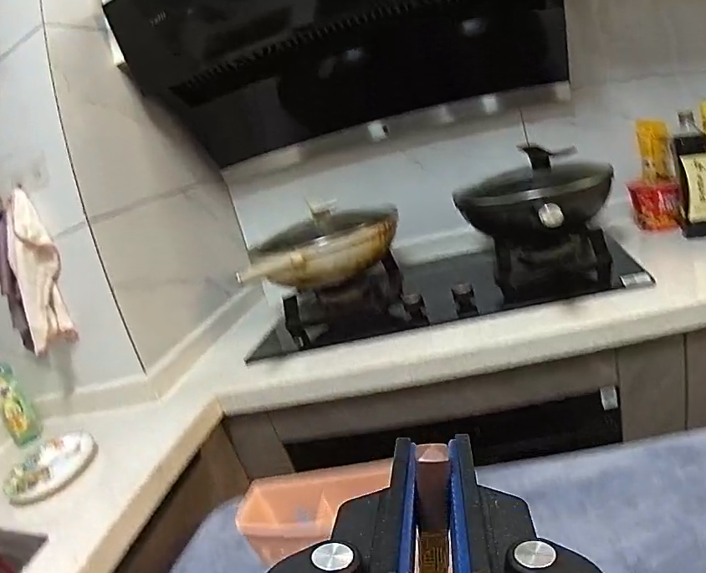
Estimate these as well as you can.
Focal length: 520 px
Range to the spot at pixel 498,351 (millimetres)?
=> Roughly 746 mm
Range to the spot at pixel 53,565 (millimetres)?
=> Roughly 502 mm
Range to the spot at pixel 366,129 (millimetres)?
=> Roughly 1214 mm
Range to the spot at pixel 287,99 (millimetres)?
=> Roughly 1155 mm
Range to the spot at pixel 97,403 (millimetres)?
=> Roughly 962 mm
